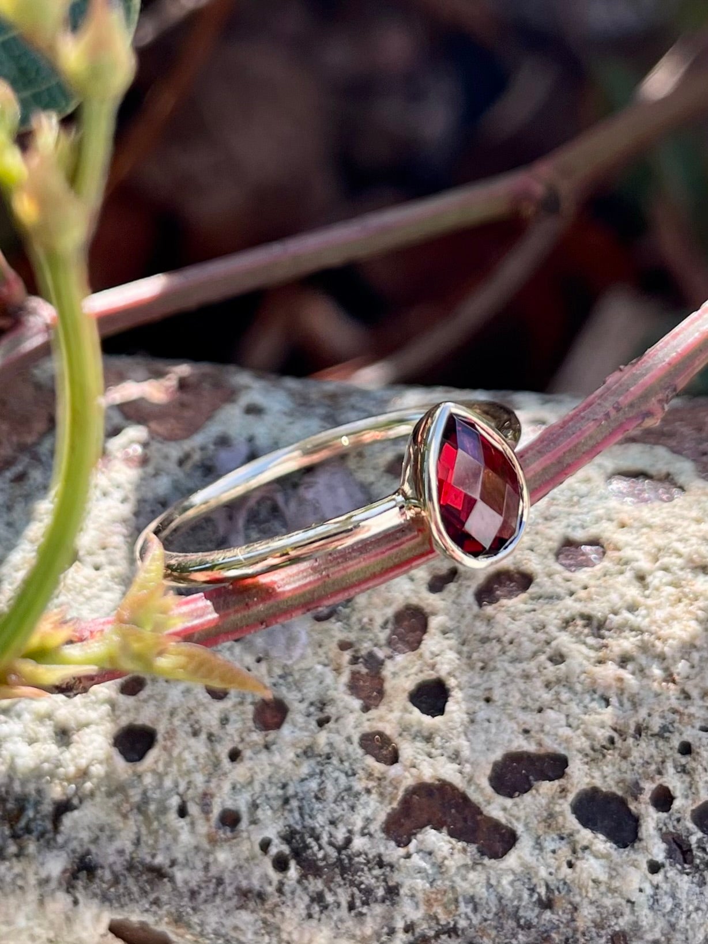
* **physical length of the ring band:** 0.9 inches
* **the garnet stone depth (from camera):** 3.2 inches
